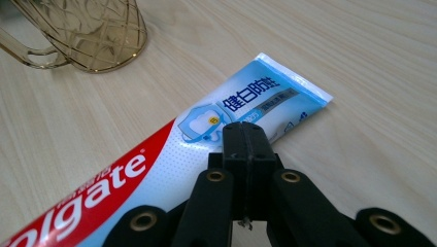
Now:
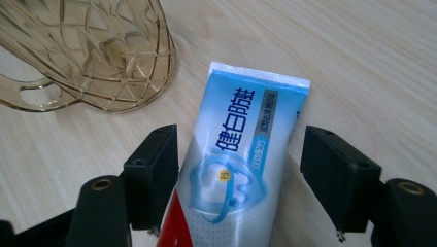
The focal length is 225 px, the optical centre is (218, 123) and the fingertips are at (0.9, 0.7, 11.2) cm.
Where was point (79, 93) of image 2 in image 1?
[68, 49]
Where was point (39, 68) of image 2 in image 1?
[40, 25]
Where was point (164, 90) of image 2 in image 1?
[135, 58]
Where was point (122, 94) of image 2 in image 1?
[101, 54]
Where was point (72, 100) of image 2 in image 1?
[64, 60]
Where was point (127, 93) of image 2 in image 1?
[104, 53]
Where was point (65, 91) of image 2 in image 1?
[58, 50]
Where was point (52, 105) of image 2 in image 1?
[49, 64]
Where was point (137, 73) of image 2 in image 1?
[112, 37]
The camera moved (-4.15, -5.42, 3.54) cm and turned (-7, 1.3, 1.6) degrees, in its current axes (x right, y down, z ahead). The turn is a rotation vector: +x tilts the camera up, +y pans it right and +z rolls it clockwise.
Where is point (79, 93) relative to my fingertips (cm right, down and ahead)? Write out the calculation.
Match in image 1: (68, 49)
Lens distortion: small
Corrected for the turn = (68, 49) rotated by (7, -1.3, -1.6) degrees = (50, 20)
Shift in y = 20 - 93 = -73 px
Pixels from centre = 20 - 123 = -103 px
Depth = (focal length * move down - pixels from centre * move ahead) / shift = (225 * (-5.42) - (-103) * 3.54) / (-73) = (-1219.5 - (-364.62)) / (-73) = -854.88 / (-73) = 11.7 cm
Right of the camera = (x - centre x) * depth / focal length = (79 - 218) * 11.7 / 225 = -7.2 cm
Down from the camera = (y - centre y) * depth / focal length = (93 - 123) * 11.7 / 225 = -1.6 cm
From the fingertips = (right, down, depth) - fingertips = (-7.2, -1.6, 11.7) - (0.9, 0.7, 11.2) = (-8.1, -2.3, 0.5) cm
Between the fingers? no
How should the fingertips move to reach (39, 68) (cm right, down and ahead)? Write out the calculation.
Match in image 1: (40, 25)
Lens distortion: small
Corrected for the turn = (40, 25) rotated by (7, -1.3, -1.6) degrees = (16, -6)
Shift in y = -6 - 68 = -74 px
Pixels from centre = -6 - 123 = -129 px
Depth = (focal length * move down - pixels from centre * move ahead) / shift = (225 * (-5.42) - (-129) * 3.54) / (-74) = (-1219.5 - (-456.66)) / (-74) = -762.84 / (-74) = 10.3 cm
Right of the camera = (x - centre x) * depth / focal length = (39 - 218) * 10.3 / 225 = -8.2 cm
Down from the camera = (y - centre y) * depth / focal length = (68 - 123) * 10.3 / 225 = -2.5 cm
From the fingertips = (right, down, depth) - fingertips = (-8.2, -2.5, 10.3) - (0.9, 0.7, 11.2) = (-9.1, -3.2, -0.9) cm
Between the fingers? no
